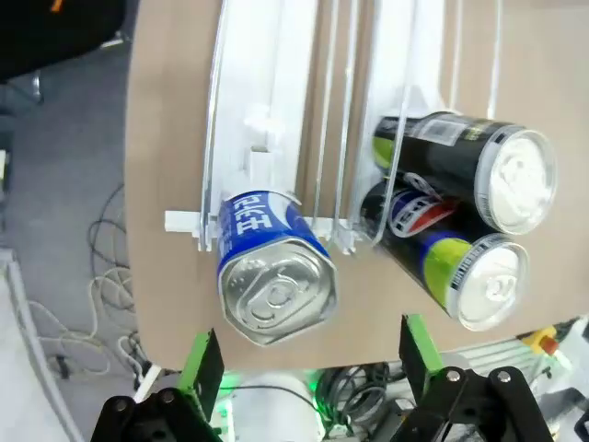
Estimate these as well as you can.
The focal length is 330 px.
viewer distance to the Pepsi can at (451,266): 160 millimetres
camera range to the surface at (481,291): 158 millimetres
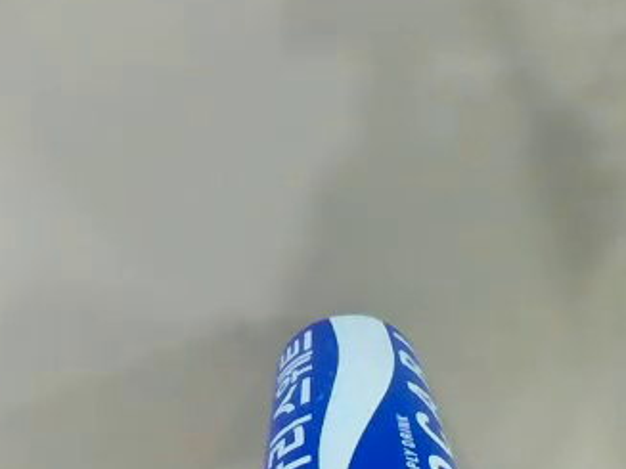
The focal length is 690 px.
viewer distance to the can at (347,464): 131 millimetres
camera range to the surface at (221,110): 248 millimetres
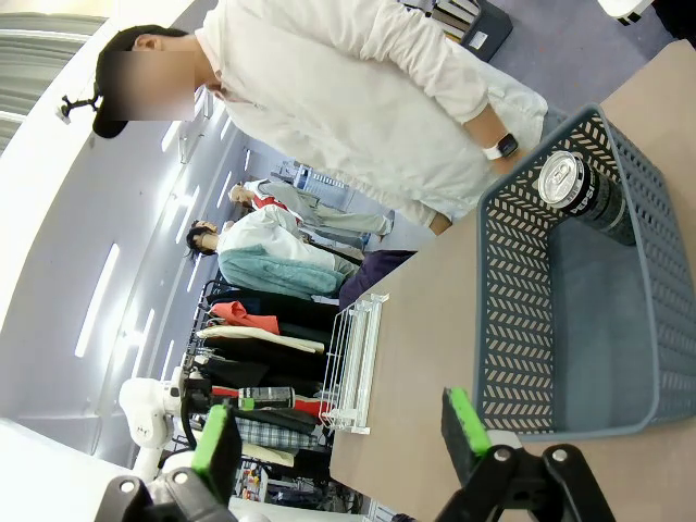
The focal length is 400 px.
viewer distance to the surface at (557,364): 458 millimetres
camera range to the surface at (534,275): 494 millimetres
